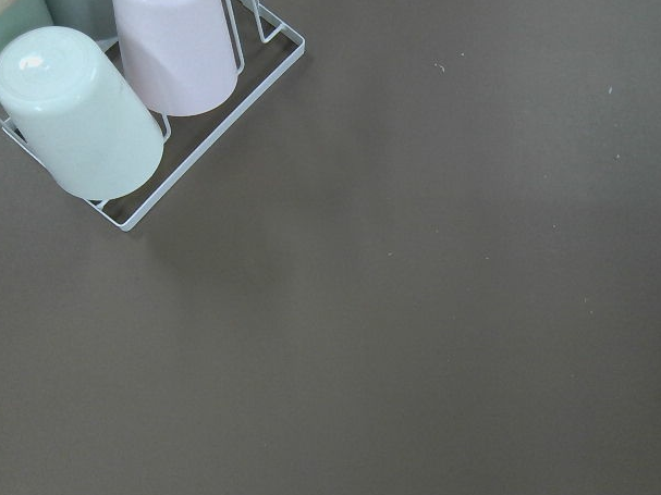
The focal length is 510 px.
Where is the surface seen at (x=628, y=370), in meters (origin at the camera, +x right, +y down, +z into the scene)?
(0.245, 0.101, 0.412)

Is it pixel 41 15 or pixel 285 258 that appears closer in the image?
pixel 41 15

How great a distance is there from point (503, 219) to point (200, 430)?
29.8 centimetres

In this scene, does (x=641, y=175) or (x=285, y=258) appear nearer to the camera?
(x=285, y=258)

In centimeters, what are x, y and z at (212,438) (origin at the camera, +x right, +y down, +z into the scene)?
(-8.6, 14.1, 37.1)

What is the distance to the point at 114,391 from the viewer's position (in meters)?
0.37

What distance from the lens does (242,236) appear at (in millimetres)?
410

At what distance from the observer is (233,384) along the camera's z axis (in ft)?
1.25

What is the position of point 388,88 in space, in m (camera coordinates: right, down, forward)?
(0.052, -0.143, 0.457)

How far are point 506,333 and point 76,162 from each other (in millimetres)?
334

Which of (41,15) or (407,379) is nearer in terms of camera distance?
(41,15)

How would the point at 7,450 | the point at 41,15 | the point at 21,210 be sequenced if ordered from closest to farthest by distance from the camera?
1. the point at 41,15
2. the point at 7,450
3. the point at 21,210

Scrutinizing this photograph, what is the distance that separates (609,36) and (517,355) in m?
0.33

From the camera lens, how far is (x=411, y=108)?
0.45 meters

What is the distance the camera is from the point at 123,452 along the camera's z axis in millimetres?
363

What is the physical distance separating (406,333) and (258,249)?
13.6 centimetres

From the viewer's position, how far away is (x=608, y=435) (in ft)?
1.30

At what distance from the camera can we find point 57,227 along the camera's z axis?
39.8cm

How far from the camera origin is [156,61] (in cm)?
30.6

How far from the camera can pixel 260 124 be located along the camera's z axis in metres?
0.44

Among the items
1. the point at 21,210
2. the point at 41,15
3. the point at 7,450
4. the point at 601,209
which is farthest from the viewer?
the point at 601,209

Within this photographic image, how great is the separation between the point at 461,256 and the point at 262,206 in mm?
170

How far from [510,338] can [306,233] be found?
0.613 feet
